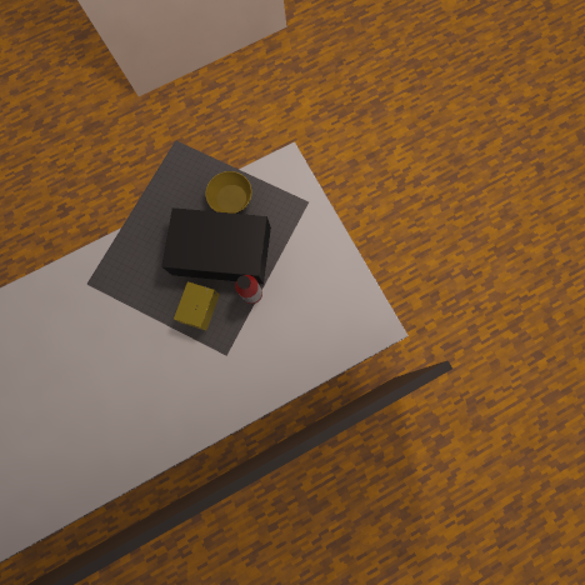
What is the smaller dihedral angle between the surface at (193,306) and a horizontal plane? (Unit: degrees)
0
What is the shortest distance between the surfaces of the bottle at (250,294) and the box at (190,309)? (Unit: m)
0.056
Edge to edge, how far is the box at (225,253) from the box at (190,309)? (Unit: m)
0.024
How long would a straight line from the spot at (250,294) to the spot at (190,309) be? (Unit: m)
0.156
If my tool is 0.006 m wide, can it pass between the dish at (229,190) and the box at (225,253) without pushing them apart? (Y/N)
Y.
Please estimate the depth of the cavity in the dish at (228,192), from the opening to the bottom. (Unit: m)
0.038
